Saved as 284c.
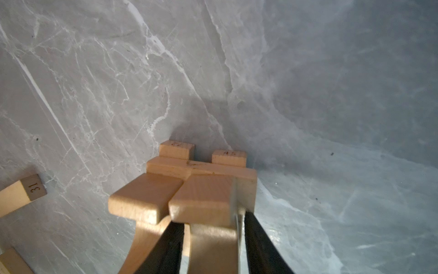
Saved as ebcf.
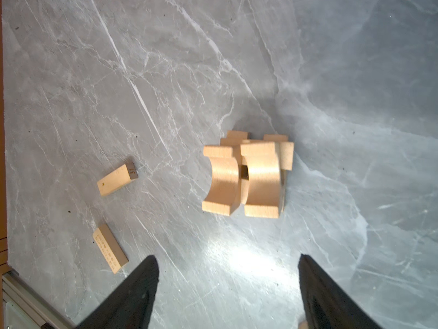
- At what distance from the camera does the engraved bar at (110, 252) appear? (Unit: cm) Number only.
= 31.7
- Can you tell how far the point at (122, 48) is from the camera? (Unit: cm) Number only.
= 28.2
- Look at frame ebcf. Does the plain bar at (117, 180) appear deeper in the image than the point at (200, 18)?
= yes
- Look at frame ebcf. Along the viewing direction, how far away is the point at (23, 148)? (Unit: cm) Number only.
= 43.7
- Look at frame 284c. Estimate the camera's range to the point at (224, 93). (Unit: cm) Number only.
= 11.7
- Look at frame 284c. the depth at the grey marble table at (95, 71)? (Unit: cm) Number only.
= 13.8
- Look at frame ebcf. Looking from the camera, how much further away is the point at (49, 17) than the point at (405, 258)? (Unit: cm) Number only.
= 18.8
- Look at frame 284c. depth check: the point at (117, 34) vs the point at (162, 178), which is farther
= point at (117, 34)
